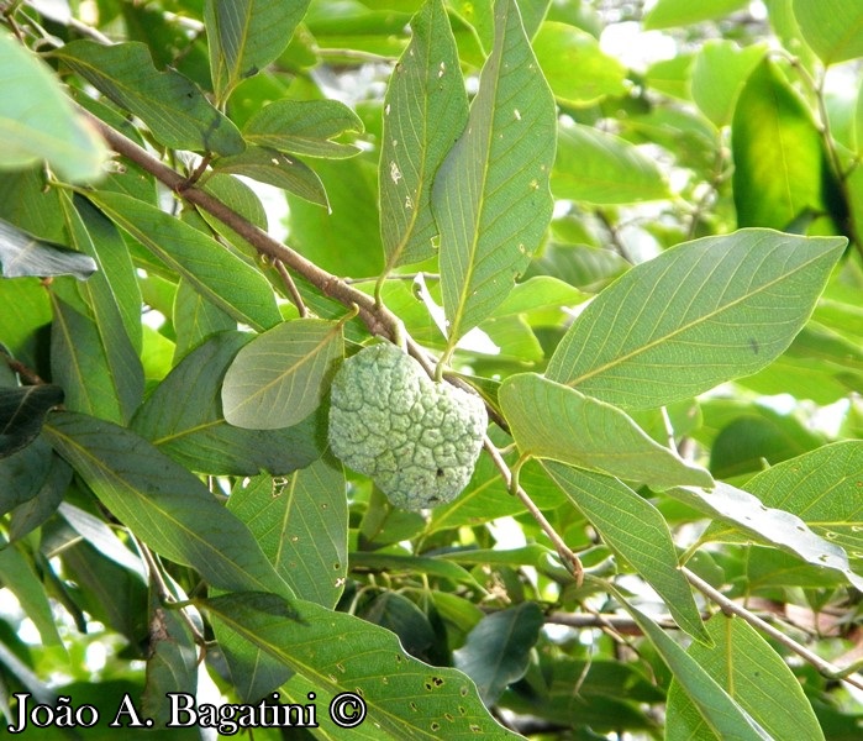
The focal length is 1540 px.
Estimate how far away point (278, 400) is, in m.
0.440
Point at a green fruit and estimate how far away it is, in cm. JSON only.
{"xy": [405, 427], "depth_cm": 42.1}
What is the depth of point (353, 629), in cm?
44.6
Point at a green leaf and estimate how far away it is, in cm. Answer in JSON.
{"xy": [361, 666], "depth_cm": 44.7}
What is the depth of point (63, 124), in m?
0.265
